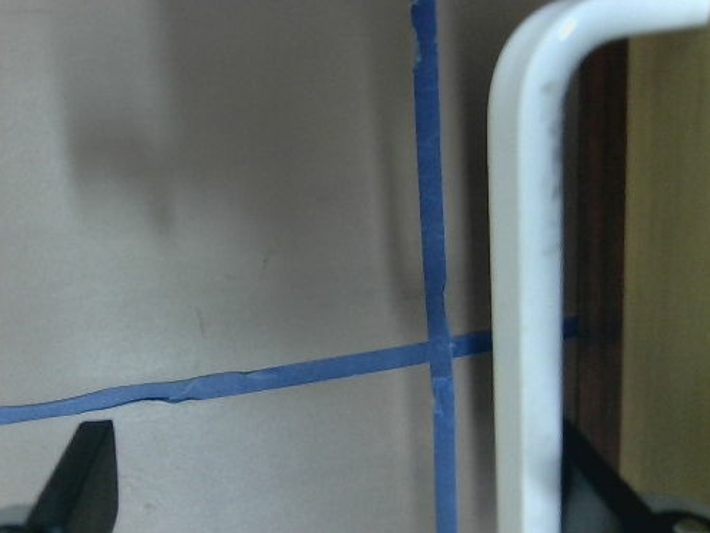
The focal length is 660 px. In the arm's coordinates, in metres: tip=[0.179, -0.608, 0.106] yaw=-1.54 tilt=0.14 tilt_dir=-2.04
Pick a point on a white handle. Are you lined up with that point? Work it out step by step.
White handle: pixel (542, 55)
Going straight down, the gripper lands at: (260, 286)
Offset right in the picture ≈ 0.062 m
Offset up in the picture ≈ 0.089 m
Picture right, in the arm's axes = (cos(yaw), sin(yaw)) = (cos(-1.54), sin(-1.54)) = (0.031, -1.000)
Picture up, in the arm's axes = (-sin(yaw), cos(yaw)) = (1.000, 0.031)
Move = offset right · picture right + offset up · picture up = 0.062 · (0.031, -1.000) + 0.089 · (1.000, 0.031) = (0.091, -0.059) m
Goal = tip + move = (0.179, -0.608) + (0.091, -0.059) = (0.270, -0.667) m
Length of the move = √(0.091² + (-0.059)²) = 0.108 m
Lined up (within 0.02 m)? 0.108 ≥ 0.02, so no
